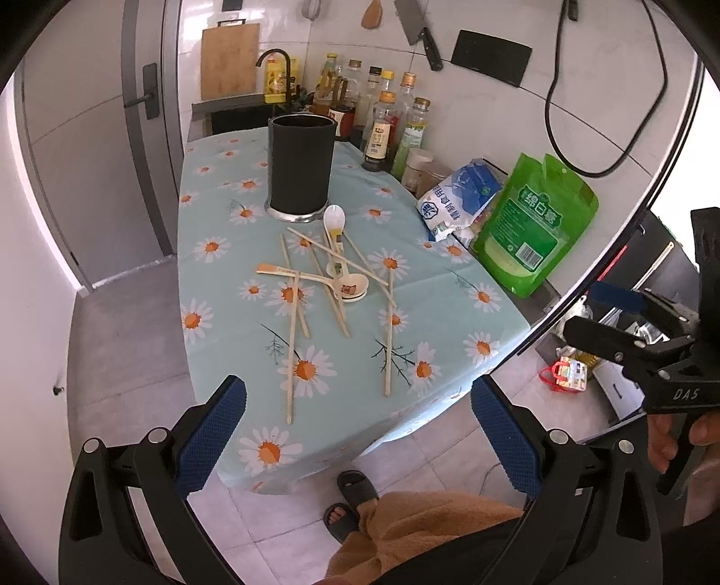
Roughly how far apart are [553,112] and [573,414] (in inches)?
67.55

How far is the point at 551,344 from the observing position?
148.7 centimetres

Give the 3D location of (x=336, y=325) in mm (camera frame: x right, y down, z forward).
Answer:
(-30, 29, 331)

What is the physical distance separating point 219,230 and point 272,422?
0.315m

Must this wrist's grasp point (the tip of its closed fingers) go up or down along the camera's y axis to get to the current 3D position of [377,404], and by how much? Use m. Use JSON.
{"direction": "down", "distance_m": 0.074}

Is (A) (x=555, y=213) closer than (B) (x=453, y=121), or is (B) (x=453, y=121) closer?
(A) (x=555, y=213)

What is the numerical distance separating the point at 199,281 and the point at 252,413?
19.9cm

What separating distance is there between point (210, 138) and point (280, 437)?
2.747 ft

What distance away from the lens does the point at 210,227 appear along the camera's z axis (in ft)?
1.321

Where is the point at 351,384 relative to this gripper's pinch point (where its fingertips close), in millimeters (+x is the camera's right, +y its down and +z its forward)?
(-11, 54, 157)

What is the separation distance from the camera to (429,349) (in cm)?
33.1

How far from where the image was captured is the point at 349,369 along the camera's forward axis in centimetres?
29.9

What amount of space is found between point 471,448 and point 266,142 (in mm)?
1425

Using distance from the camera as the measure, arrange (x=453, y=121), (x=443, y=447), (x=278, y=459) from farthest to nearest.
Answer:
(x=443, y=447) → (x=453, y=121) → (x=278, y=459)

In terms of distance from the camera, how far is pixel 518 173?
0.360m

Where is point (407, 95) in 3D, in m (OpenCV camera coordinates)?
(0.100, -0.458, 0.489)

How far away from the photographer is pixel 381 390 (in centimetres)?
28.9

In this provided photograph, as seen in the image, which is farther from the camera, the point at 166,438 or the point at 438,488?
the point at 438,488

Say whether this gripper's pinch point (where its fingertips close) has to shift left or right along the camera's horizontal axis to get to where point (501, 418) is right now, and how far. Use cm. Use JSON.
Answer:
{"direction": "right", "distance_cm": 4.9}

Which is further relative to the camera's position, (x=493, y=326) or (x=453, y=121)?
(x=453, y=121)

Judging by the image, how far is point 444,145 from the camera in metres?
0.511

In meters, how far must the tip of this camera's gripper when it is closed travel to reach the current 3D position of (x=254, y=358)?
0.196

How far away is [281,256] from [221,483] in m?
0.974

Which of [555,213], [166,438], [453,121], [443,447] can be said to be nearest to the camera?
[166,438]

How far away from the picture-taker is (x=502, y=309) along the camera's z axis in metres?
0.399

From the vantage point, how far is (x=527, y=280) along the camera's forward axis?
403mm

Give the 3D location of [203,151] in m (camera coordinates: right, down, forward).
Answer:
(-0.428, -0.403, 0.582)
